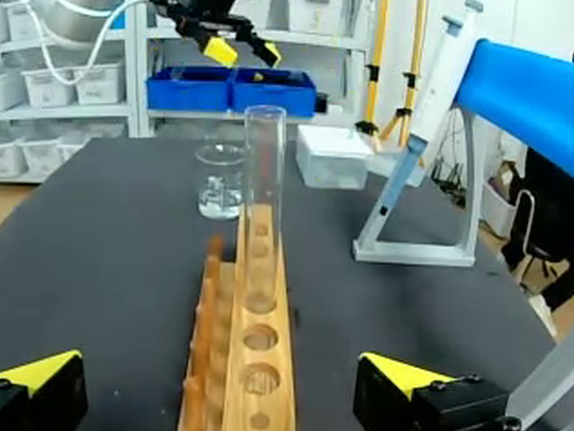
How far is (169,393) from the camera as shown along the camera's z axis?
0.257 m

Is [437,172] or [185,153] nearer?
[185,153]

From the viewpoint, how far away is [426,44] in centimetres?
222.2

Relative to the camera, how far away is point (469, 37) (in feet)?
0.946

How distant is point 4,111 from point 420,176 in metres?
2.234

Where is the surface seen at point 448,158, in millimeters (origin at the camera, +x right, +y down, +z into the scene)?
(1176, -408, 2576)

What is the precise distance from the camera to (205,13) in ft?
1.594

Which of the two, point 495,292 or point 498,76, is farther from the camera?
point 495,292

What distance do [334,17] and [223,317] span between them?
1738 mm

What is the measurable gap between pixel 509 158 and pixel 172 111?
230.8cm

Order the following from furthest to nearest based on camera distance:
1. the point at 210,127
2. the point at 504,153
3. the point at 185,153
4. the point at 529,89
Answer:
the point at 504,153 → the point at 210,127 → the point at 185,153 → the point at 529,89

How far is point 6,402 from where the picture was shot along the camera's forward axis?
0.174 feet

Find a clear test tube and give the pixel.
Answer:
(265, 185)

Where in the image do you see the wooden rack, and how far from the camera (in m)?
(243, 381), 0.185 m

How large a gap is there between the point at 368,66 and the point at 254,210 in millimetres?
1725

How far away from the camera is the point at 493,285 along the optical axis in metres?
0.425

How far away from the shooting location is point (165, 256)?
411mm

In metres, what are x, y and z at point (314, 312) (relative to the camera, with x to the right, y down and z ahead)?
(0.028, 0.093, 0.361)

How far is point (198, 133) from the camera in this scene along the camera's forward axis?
212.0 centimetres
